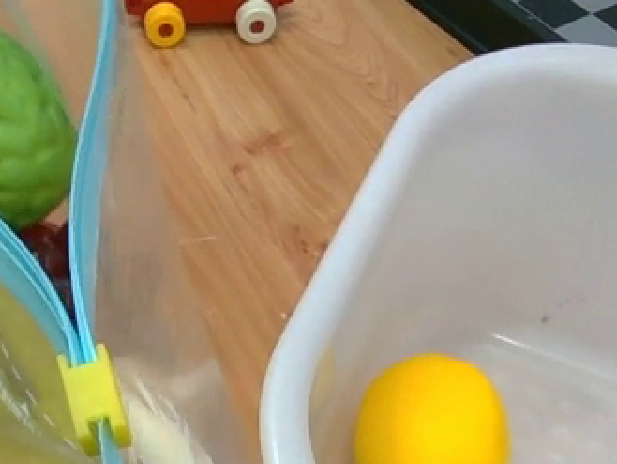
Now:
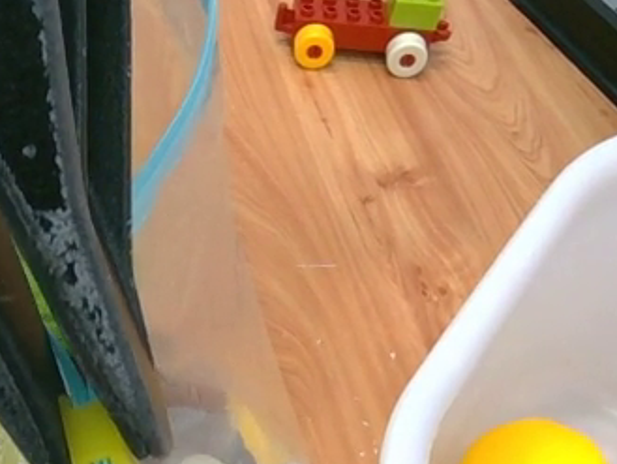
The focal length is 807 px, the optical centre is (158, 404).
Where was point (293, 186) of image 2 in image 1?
[164, 166]
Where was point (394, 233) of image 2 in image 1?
[268, 197]
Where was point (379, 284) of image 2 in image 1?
[261, 249]
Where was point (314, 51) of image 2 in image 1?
[165, 30]
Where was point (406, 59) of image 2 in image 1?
[255, 25]
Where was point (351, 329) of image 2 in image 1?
[239, 297]
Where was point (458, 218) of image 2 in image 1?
[329, 174]
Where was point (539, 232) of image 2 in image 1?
[386, 174]
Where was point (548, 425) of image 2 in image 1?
[433, 359]
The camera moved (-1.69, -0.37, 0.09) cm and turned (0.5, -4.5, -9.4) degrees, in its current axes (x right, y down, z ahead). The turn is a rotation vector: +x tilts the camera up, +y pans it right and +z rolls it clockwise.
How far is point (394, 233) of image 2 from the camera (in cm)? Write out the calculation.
Match in image 1: (268, 197)
Lens distortion: small
Without the rotation = (268, 197) rotated by (-0.5, 4.5, 9.4) degrees = (365, 228)
Parallax in x = 365 − 394 = -29 px
Pixels from centre = 365 − 158 = 207 px
Depth = (focal length × move right − pixels from centre × move ahead) / parallax = (807 × (-1.69) − 207 × 0.09) / (-29) = (-1363.83 − 18.63) / (-29) = -1382.46 / (-29) = 47.7 cm
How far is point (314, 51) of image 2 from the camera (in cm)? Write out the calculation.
Match in image 1: (165, 30)
Lens distortion: small
Without the rotation = (165, 30) rotated by (-0.5, 4.5, 9.4) degrees = (289, 47)
Parallax in x = 289 − 314 = -25 px
Pixels from centre = 289 − 158 = 131 px
Depth = (focal length × move right − pixels from centre × move ahead) / parallax = (807 × (-1.69) − 131 × 0.09) / (-25) = (-1363.83 − 11.79) / (-25) = -1375.62 / (-25) = 55.0 cm
